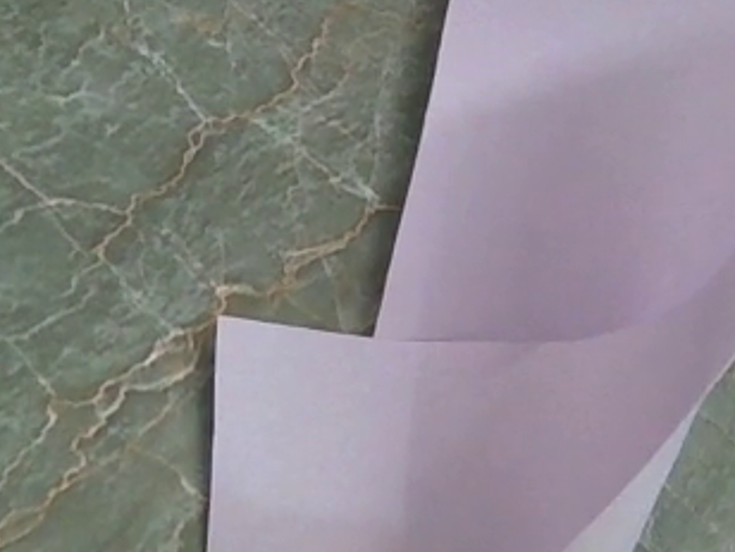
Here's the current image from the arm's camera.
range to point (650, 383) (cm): 13.6
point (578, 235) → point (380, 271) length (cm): 3.8
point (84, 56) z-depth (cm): 11.5
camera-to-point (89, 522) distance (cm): 9.1
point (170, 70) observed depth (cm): 12.0
